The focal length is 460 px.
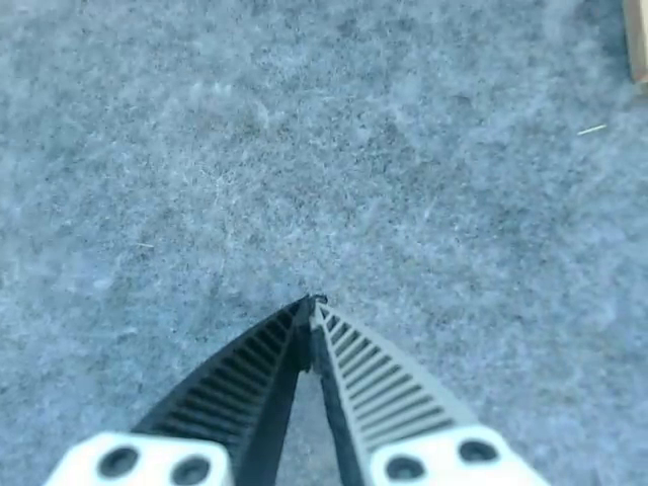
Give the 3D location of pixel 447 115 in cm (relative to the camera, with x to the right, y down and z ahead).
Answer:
(3.6, -3.7, 13.4)

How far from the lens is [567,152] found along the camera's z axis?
0.419 ft

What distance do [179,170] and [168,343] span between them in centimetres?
5.4

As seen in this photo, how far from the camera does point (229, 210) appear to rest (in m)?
0.14

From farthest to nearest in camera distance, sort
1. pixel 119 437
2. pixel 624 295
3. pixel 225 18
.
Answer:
pixel 225 18 → pixel 624 295 → pixel 119 437

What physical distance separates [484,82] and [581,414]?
0.10 m

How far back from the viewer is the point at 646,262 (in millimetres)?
122

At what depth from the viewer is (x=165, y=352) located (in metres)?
0.14

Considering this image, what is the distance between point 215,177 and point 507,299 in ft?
0.31

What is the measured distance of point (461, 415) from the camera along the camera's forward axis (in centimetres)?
8.3

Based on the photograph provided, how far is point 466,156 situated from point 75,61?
13.2cm

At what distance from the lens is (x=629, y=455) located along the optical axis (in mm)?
119

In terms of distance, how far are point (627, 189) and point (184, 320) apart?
132mm

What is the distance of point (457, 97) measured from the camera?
13.4 centimetres

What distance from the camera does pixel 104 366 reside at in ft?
0.48

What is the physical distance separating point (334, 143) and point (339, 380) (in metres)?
0.07

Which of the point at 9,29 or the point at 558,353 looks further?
the point at 9,29

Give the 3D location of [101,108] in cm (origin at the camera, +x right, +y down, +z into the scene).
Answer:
(-7.3, -4.4, 15.2)

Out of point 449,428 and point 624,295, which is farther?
point 624,295

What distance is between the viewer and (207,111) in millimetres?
146

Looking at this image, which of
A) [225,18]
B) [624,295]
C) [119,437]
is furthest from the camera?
[225,18]

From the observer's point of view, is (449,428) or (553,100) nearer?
(449,428)

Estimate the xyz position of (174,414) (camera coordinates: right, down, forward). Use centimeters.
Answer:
(-2.8, 3.3, 8.7)
